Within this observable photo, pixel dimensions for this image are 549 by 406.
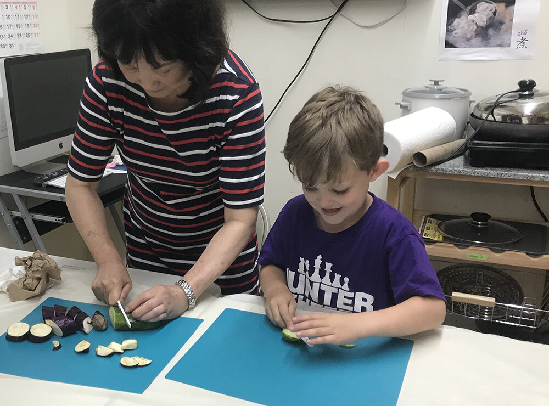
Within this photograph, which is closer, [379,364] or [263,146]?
[379,364]

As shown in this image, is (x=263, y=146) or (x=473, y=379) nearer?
(x=473, y=379)

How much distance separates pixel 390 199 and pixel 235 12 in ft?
3.61

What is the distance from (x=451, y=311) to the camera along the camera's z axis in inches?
67.0

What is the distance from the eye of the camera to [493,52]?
6.37ft

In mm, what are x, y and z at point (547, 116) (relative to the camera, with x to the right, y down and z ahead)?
(855, -271, 1608)

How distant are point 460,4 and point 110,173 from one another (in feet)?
5.00

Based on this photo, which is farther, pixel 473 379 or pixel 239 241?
pixel 239 241

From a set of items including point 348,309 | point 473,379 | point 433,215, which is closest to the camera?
point 473,379

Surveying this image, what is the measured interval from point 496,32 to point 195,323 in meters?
1.60

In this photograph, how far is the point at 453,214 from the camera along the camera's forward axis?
7.03ft

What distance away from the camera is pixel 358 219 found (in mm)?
1026

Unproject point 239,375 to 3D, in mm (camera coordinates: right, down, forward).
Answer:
(-57, 276, 823)

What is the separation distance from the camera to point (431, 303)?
2.96ft

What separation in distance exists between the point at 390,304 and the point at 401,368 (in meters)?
0.20

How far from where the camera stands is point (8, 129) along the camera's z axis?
6.04 feet

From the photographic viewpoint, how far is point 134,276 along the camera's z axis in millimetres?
1153

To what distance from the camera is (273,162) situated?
95.5 inches

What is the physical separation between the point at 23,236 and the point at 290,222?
1409 mm

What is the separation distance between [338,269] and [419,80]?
4.29 ft

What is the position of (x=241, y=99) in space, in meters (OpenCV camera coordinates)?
(-0.07, -0.21, 1.03)

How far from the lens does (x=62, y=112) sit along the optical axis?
2.08 meters

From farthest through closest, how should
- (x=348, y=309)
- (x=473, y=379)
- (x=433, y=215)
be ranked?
(x=433, y=215)
(x=348, y=309)
(x=473, y=379)
